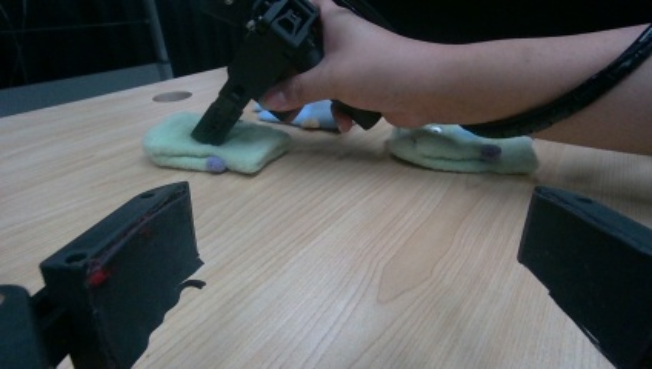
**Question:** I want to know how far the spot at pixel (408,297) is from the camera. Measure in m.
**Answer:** Maybe 0.163 m.

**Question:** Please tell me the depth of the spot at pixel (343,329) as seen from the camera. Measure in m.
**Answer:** Estimated at 0.148 m.

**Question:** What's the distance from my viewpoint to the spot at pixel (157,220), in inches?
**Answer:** Roughly 2.9 in from the viewpoint.

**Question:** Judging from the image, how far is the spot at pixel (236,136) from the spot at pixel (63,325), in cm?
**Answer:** About 24.1 cm, straight-line.

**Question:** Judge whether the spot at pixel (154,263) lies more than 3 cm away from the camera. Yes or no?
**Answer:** yes

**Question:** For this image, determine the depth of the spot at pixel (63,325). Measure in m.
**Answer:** 0.057 m from the camera.

